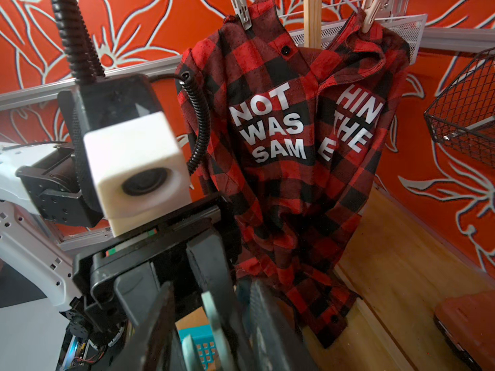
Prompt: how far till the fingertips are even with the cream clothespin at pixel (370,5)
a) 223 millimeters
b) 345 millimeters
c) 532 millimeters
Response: b

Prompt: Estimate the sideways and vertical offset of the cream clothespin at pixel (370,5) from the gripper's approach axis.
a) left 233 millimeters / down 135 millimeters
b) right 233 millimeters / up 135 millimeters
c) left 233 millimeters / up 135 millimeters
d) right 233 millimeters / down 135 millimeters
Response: b

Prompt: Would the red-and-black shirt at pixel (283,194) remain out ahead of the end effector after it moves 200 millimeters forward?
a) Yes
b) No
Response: a

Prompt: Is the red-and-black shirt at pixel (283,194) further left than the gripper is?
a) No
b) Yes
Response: a

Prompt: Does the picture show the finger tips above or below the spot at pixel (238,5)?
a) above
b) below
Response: b

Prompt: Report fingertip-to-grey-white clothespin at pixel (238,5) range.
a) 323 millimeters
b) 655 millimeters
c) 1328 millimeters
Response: a

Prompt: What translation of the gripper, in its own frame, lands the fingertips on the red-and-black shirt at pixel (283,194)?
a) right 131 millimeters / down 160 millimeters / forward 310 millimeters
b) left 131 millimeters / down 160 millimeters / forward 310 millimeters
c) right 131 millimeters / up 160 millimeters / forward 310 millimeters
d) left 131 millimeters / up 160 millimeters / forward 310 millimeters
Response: a

